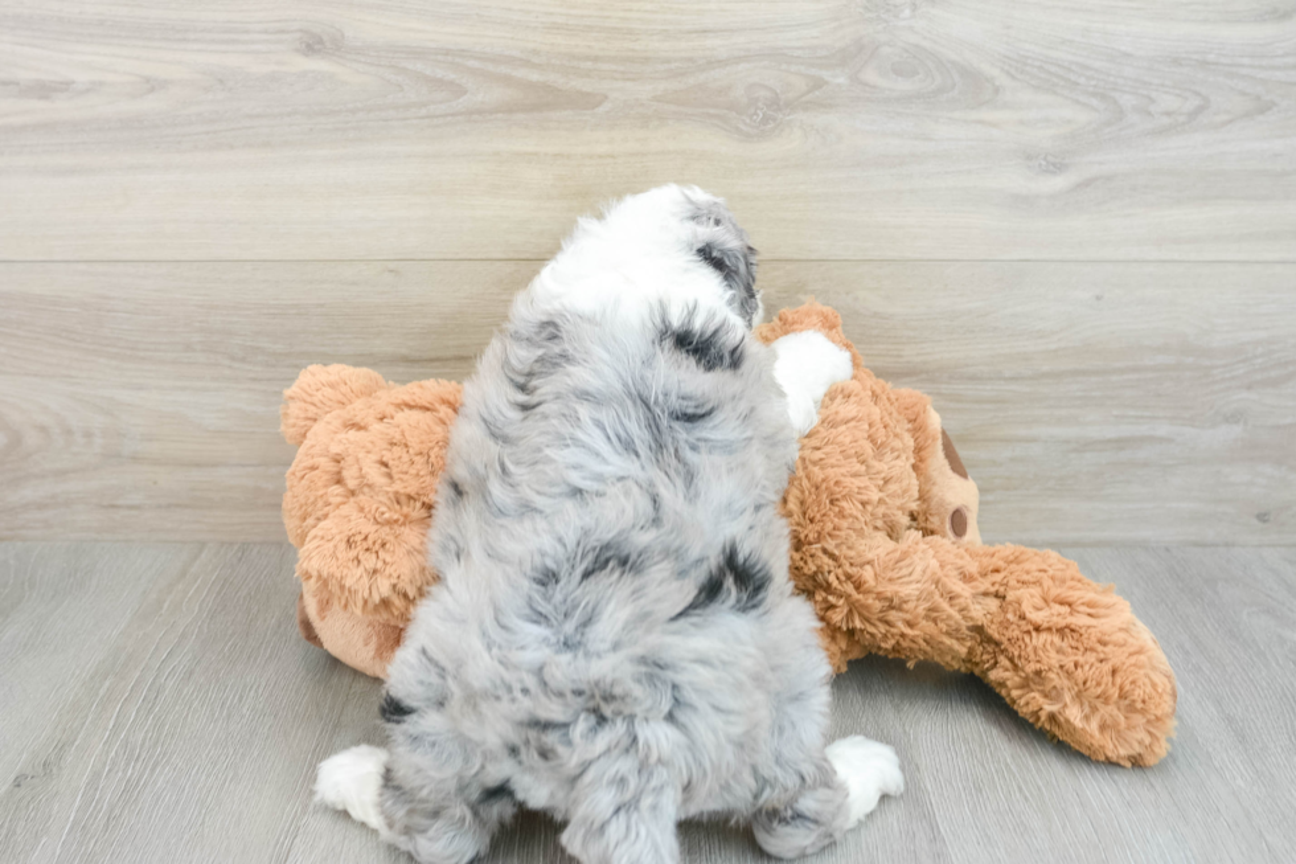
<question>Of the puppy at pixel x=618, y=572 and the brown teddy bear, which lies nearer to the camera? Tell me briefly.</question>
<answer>The puppy, I think.</answer>
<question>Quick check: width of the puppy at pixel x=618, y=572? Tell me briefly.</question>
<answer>7.2 inches or so.</answer>
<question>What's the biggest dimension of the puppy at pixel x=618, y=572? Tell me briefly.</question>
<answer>It measures roughly 12.7 inches.</answer>
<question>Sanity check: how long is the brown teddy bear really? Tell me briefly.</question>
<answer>Estimated 19.6 inches.</answer>
